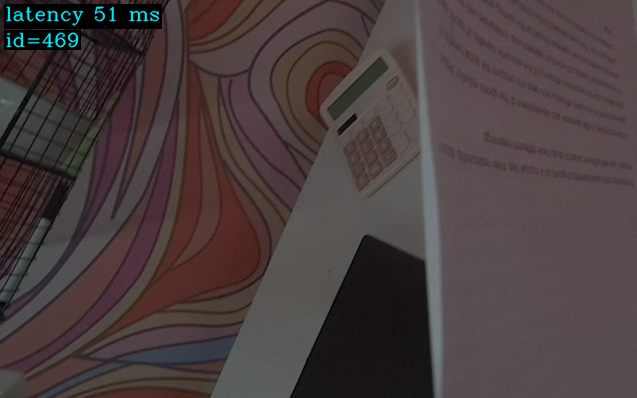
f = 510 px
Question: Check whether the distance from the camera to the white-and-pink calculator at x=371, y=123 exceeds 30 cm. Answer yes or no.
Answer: Yes.

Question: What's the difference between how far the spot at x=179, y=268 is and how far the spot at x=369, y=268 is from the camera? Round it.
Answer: Around 16 cm, I think.

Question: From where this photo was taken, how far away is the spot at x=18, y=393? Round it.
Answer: The depth is 23 cm.

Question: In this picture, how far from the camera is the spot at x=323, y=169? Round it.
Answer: 70 cm or so.

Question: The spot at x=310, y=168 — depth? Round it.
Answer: Approximately 79 cm.

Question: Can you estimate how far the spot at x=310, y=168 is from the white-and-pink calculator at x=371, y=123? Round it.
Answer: About 20 cm, straight-line.

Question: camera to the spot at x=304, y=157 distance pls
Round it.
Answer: Around 78 cm.

